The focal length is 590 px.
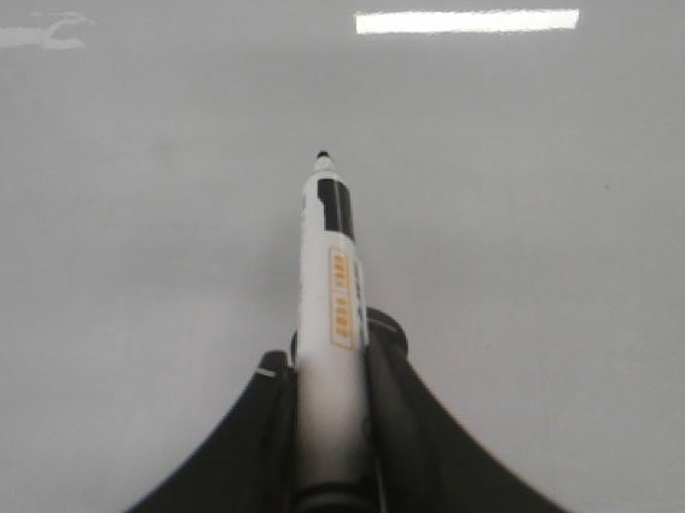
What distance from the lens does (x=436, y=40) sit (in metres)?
0.232

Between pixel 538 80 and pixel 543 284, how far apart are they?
0.277ft

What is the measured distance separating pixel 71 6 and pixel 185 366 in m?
0.165

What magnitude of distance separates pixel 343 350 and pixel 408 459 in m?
0.035

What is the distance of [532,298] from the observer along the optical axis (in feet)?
0.850

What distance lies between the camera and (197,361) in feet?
0.924

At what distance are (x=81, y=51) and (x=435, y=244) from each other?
0.170m

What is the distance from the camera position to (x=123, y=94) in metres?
0.248

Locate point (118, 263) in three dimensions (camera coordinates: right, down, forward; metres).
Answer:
(-0.102, 0.003, 0.271)

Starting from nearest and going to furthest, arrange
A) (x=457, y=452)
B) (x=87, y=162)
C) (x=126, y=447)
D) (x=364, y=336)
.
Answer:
(x=457, y=452) < (x=364, y=336) < (x=87, y=162) < (x=126, y=447)

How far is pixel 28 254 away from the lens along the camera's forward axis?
0.273 m

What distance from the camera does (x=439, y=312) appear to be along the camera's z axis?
26.5 centimetres

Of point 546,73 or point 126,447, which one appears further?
point 126,447

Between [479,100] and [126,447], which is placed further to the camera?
[126,447]

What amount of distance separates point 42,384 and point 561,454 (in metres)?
0.248

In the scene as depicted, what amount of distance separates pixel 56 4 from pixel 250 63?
8.4 centimetres

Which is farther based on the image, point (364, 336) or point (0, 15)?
point (0, 15)

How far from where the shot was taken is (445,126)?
242 millimetres

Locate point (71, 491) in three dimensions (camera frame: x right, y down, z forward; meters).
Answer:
(-0.139, 0.121, 0.310)

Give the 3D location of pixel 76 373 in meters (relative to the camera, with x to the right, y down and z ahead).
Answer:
(-0.129, 0.057, 0.289)

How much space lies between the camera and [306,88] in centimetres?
24.2

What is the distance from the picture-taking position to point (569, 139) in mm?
239

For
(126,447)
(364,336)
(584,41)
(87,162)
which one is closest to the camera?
(364,336)
